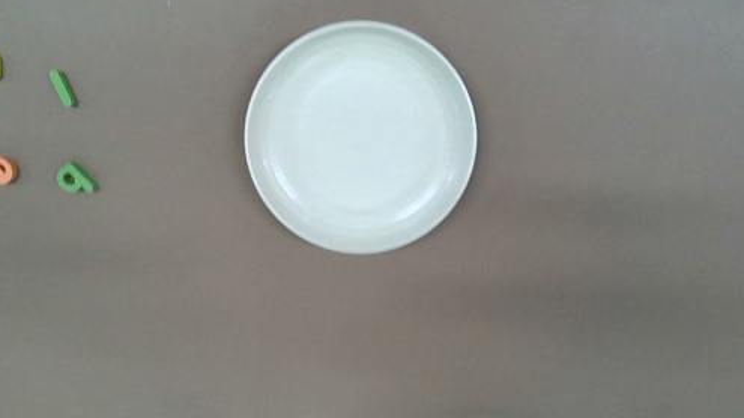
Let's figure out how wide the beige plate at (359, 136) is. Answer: 19.8 centimeters
